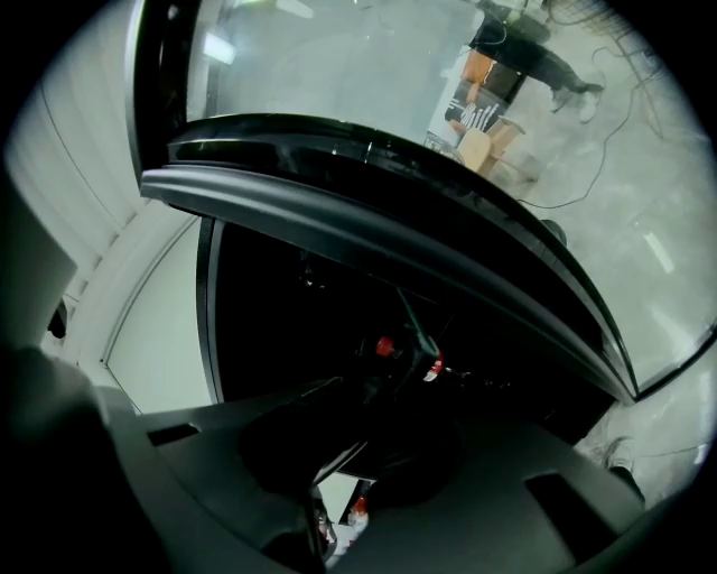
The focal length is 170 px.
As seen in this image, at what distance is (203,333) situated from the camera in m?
0.150
